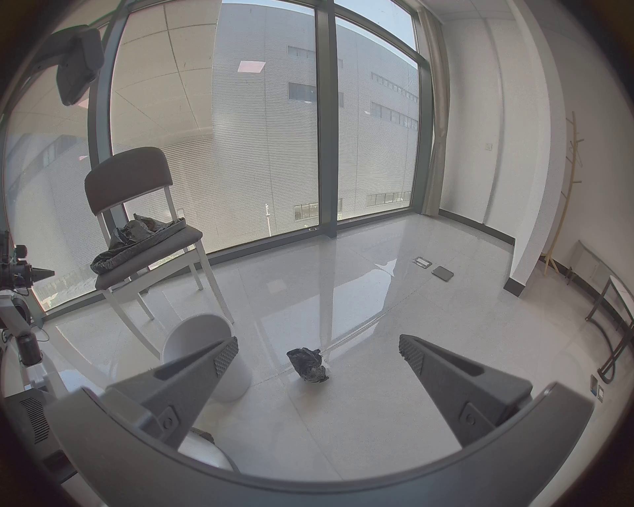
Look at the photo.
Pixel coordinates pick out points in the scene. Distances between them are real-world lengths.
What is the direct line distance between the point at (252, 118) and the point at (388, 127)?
1.3 metres
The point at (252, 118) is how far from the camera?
0.9 metres
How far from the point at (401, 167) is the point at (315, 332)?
2.0 metres
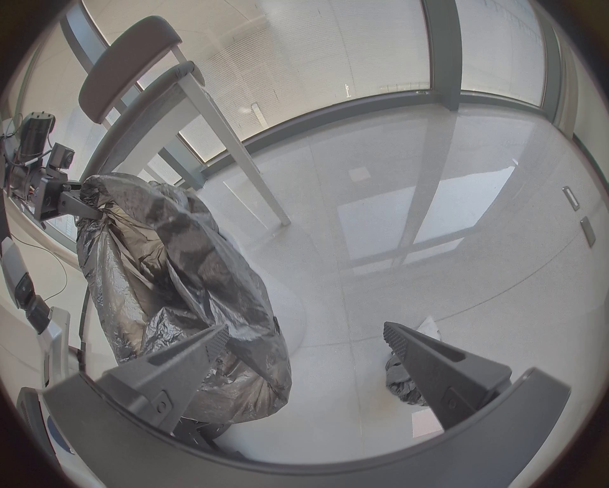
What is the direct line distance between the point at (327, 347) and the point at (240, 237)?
0.4 metres
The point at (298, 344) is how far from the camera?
0.3 metres
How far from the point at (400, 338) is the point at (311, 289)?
0.3 metres
